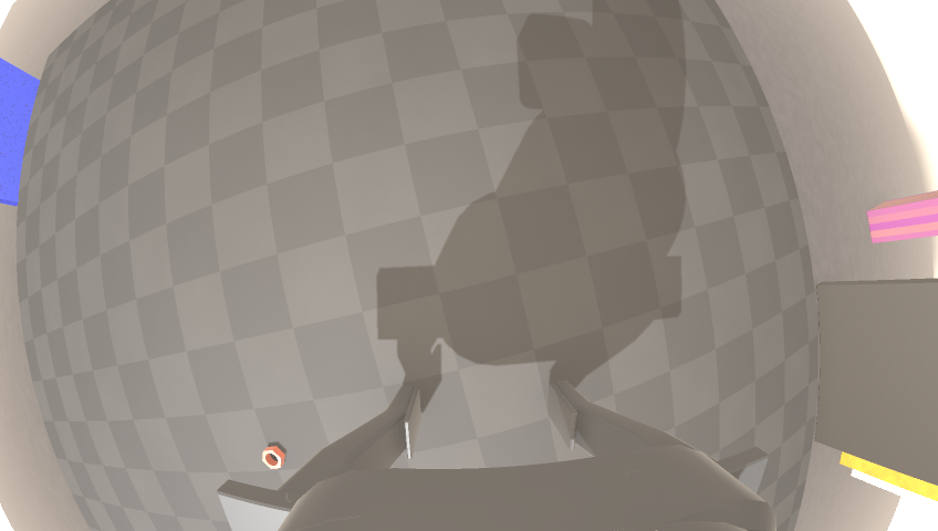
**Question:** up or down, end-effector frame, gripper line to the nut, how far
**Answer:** Nudge it 3.6 cm down.

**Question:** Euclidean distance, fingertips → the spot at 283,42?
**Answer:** I'd put it at 20.2 cm.

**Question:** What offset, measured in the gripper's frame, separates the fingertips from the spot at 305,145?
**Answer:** Travel 8.0 cm to the left, 11.0 cm up and 0.8 cm forward.

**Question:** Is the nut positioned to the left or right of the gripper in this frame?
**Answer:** I'm going with left.

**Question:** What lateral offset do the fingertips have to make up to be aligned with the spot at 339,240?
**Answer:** I'd say 6.1 cm to the left.

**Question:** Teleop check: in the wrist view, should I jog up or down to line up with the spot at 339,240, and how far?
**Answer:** That's 6.6 cm up, gripper frame.

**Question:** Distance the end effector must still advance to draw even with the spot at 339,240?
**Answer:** Approx. 0.6 cm.

